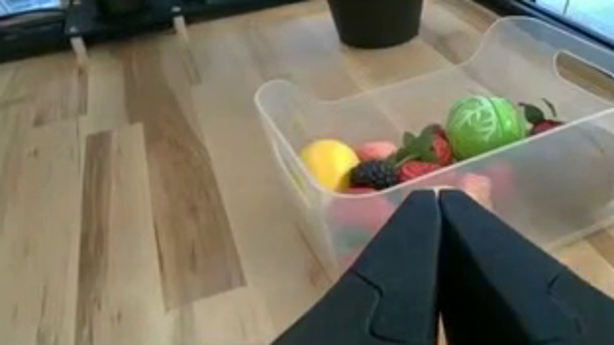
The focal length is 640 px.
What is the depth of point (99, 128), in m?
0.519
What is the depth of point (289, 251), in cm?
36.3
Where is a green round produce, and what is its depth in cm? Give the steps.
Location: (485, 124)
Opposite edges: (447, 135), (517, 109)
Size in pixels = sqrt((517 - 447)^2 + (135 - 109)^2) = 75 px
Physical size: about 4.6 cm
Distance from the camera = focal length * physical size / size in pixels = 640 * 4.6 / 75 = 39.3 cm
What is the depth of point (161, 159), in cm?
46.9
